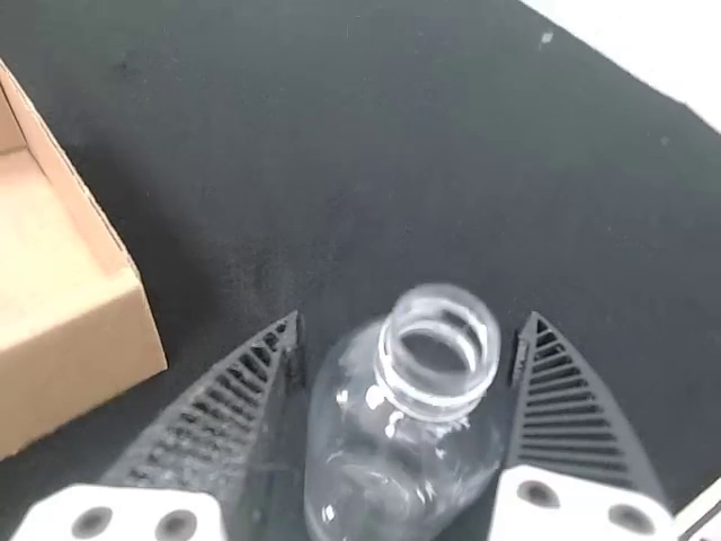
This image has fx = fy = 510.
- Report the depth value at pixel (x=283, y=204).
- 24.1 cm
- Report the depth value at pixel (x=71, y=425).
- 16.9 cm
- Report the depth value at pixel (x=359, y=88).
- 30.5 cm
